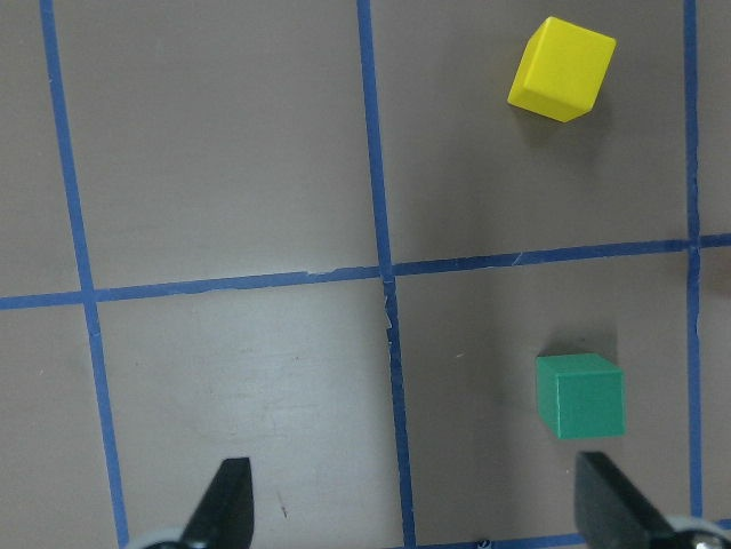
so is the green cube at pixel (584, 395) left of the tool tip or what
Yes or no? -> No
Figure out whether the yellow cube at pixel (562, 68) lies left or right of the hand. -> Right
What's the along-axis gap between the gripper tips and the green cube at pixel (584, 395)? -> 212 millimeters
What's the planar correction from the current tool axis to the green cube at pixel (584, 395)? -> Right by 139 millimeters, down by 51 millimeters
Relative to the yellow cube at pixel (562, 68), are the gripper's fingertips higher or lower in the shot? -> Lower
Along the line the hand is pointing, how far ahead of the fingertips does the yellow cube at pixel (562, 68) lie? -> 213 millimeters
